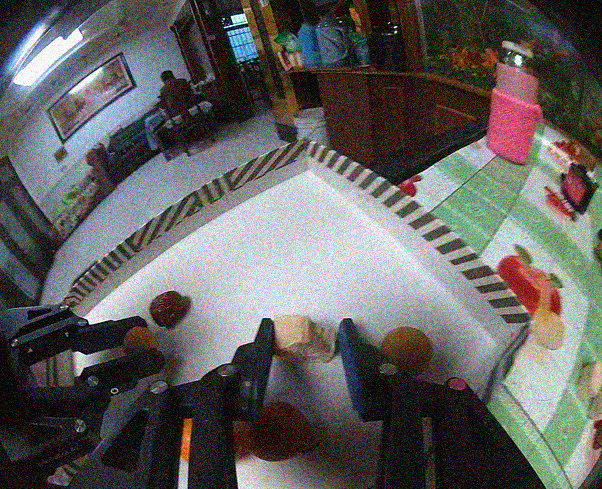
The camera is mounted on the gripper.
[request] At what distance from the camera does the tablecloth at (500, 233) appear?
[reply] 5.9 inches
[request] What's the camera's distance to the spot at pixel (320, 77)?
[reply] 42.1 inches
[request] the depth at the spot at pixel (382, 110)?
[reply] 39.8 inches
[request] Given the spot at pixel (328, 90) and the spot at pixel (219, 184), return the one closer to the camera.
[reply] the spot at pixel (219, 184)
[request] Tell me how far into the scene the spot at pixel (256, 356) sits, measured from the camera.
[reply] 3.5 inches
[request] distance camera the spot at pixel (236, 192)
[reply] 7.5 inches
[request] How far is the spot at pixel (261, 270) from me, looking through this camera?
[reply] 6.3 inches
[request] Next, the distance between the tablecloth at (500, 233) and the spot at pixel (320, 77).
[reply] 57.7 inches
